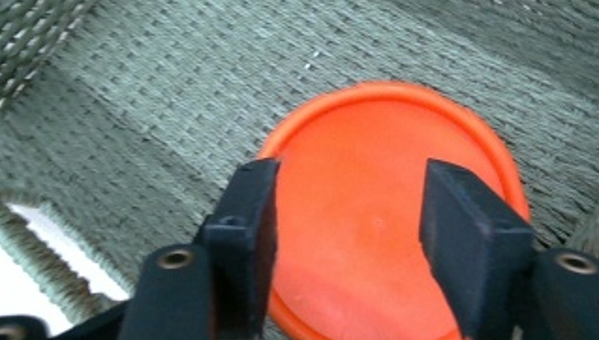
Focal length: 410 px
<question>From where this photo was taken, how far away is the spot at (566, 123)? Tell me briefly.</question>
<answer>Approximately 22.8 cm.</answer>
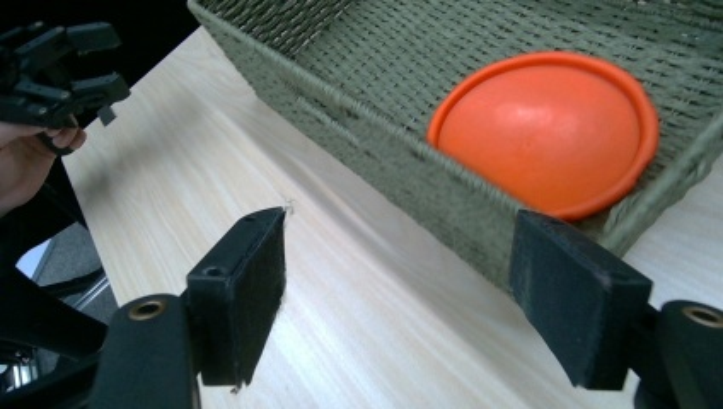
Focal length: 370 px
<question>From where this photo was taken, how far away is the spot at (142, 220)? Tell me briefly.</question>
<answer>Approximately 40.8 cm.</answer>
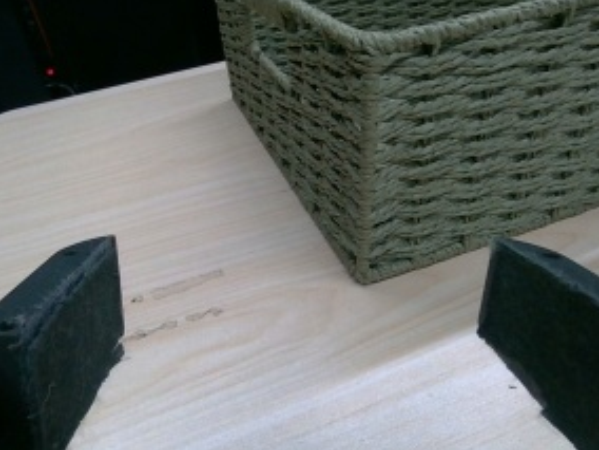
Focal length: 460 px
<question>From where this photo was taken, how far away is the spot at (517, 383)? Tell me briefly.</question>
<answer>Approximately 19.3 cm.</answer>
